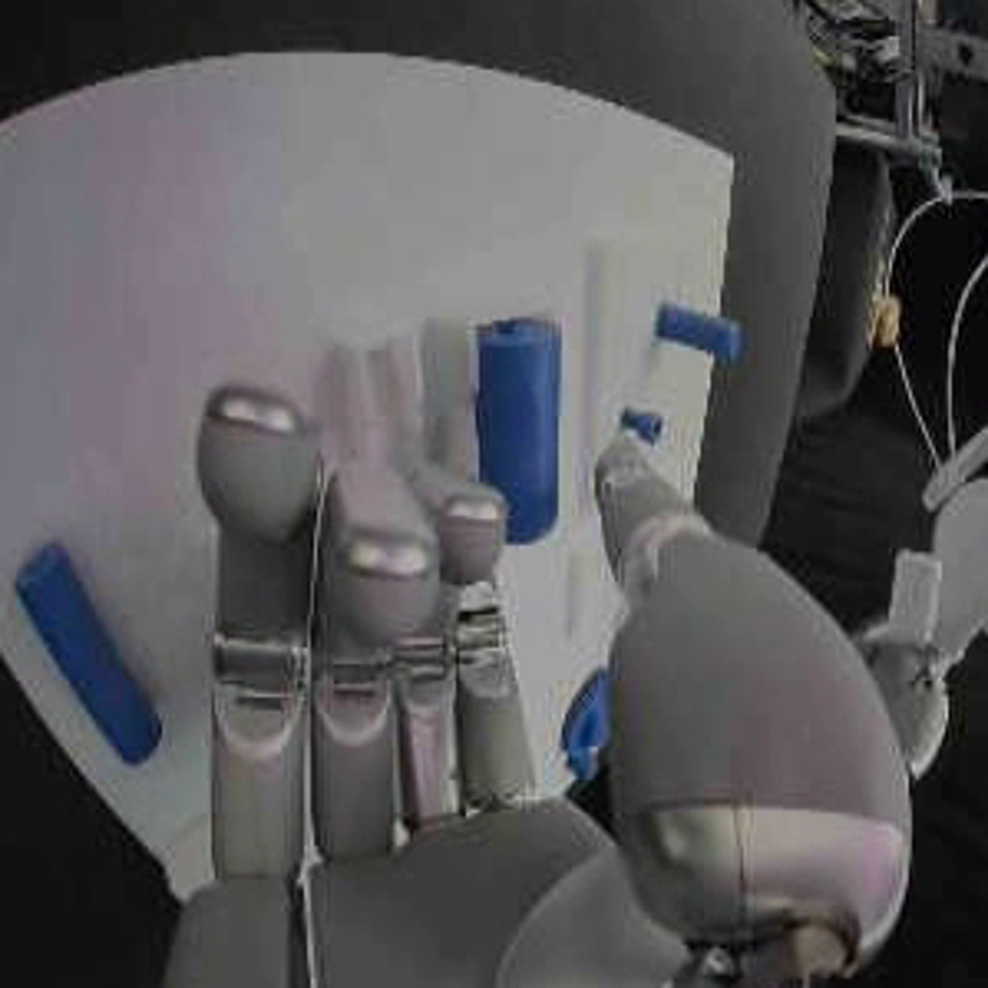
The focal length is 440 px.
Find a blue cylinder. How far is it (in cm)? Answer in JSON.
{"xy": [520, 358], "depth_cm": 12.4}
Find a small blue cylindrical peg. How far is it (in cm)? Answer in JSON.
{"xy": [702, 332], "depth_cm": 19.4}
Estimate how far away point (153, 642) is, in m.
0.095
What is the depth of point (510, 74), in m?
0.120
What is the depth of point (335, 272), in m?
0.103
